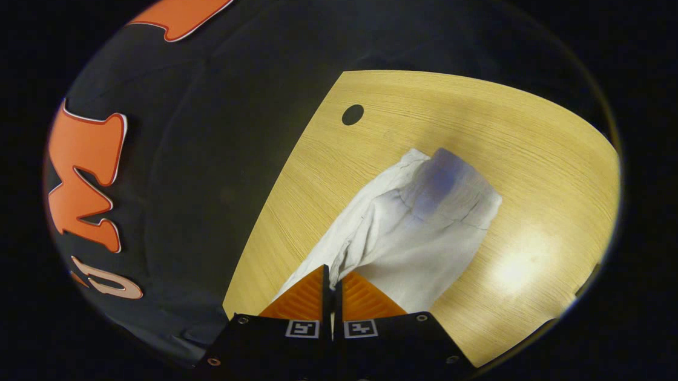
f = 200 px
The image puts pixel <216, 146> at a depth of 34.6 cm.
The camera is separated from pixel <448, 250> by 18.0 cm.
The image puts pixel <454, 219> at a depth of 19.0 cm.
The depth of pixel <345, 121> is 40.2 cm.
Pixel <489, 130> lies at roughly 19.9 cm from the camera.
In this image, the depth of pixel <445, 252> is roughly 18.0 cm.
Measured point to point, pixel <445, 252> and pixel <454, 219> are 4.4 cm apart.
